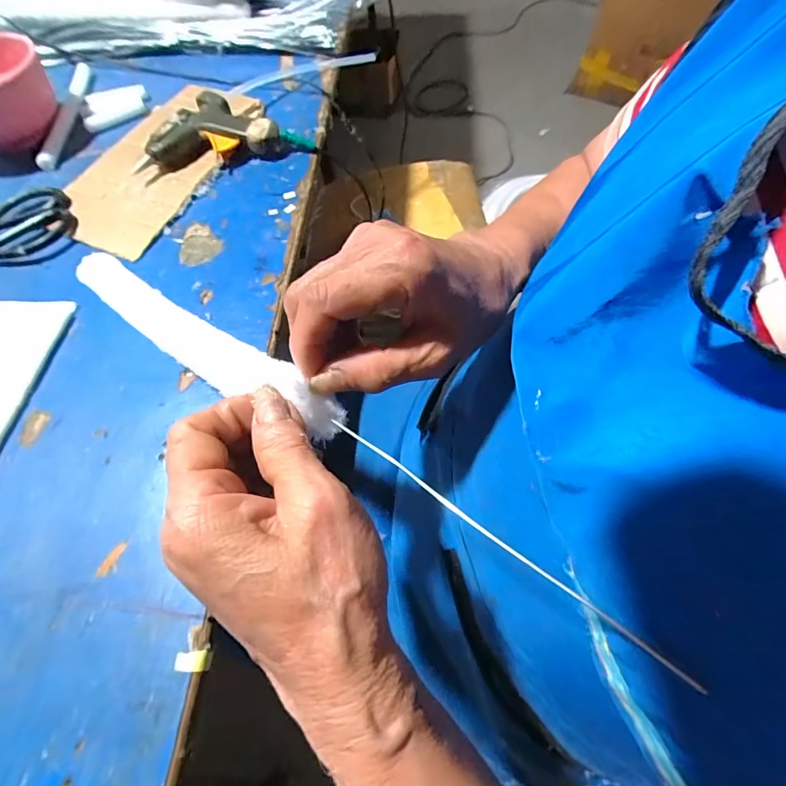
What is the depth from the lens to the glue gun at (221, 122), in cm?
47.0
